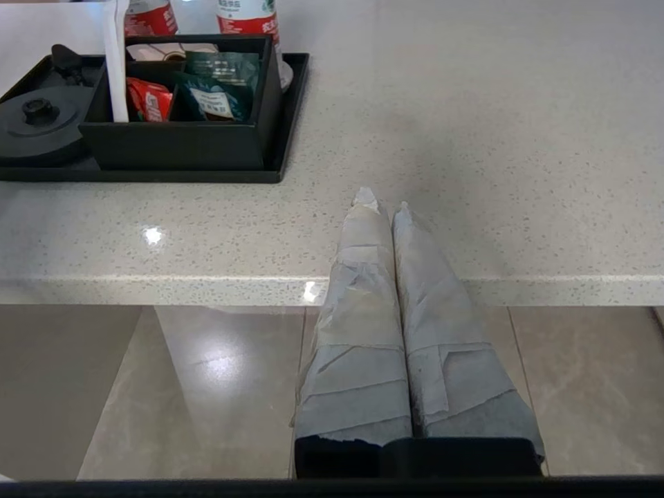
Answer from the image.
depth to the point at (611,381) (cm):
121
camera-to-point at (48,428) distance (cm):
105
the point at (11,449) z-depth (cm):
95
the point at (606,52) farther than the point at (194,209) by (cm):
12
nearer of the point at (311,140) and the point at (355,51):
point at (311,140)
the point at (311,140)–the point at (11,449) distance (cm):
98
